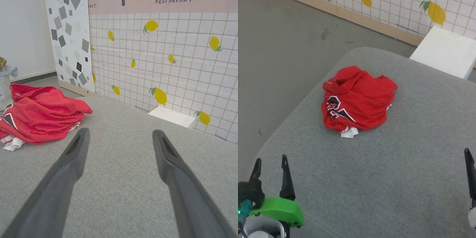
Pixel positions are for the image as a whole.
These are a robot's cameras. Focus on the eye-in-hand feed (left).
What distance is the garment at (38, 113) from the camera at? Measure in inches. Round it.
12

What's the length of the vector from the lemon-patterned grid wall at (217, 66) to the garment at (38, 113)? Measure in inches. Round it.
29

What depth does the camera see the lemon-patterned grid wall at (217, 66) at? Measure in inches. Round it.
28

